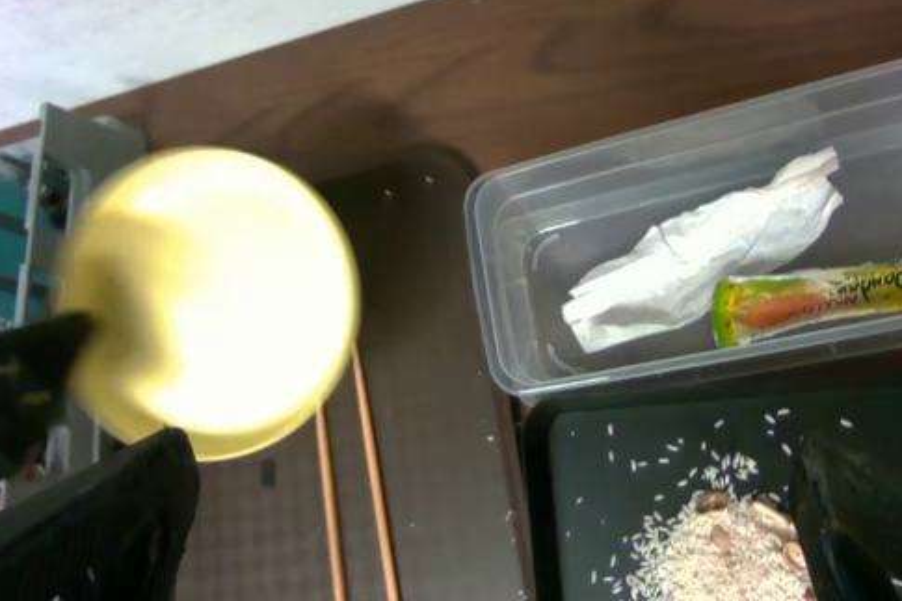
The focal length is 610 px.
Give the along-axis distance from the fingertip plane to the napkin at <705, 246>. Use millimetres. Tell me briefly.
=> That'd be 292 mm.
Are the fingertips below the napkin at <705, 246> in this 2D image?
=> Yes.
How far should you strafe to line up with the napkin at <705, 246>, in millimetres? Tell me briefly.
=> That's 142 mm right.
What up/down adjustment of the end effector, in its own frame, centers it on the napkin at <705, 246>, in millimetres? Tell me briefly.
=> It's 82 mm down.
